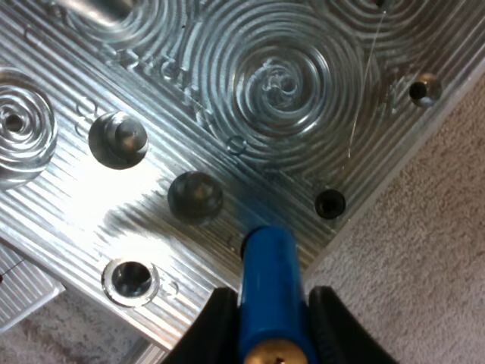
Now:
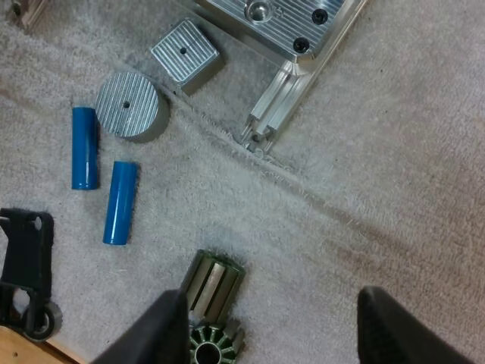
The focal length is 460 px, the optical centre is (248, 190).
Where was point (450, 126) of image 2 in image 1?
out of view
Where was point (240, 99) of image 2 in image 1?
[109, 324]
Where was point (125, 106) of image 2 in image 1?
out of view
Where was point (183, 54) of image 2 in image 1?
out of view
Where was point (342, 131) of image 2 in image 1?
out of view
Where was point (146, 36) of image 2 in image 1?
out of view
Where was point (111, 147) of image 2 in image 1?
out of view
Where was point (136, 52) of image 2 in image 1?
out of view
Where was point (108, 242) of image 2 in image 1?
out of view
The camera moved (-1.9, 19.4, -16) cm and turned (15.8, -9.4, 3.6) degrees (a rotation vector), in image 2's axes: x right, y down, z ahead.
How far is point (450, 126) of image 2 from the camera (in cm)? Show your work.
Match in image 1: out of view, so can't triangulate
Depth by eye ≈ 34.1 cm
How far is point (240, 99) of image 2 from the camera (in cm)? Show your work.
Match in image 1: (109, 324)
Lens distortion: small
Corrected for the turn = (109, 324) rotated by (-15.8, 9.4, -3.6) degrees = (189, 477)
Parallax in y = 477 − 99 = 378 px
Pixels from centre = 477 − 190 = 287 px
Depth = (focal length × move down − pixels from centre × move ahead) ÷ parallax = (460 × 19.4 − 287 × (-16)) ÷ 378 = (8924 − (-4592)) ÷ 378 = 13516 ÷ 378 = 35.8 cm
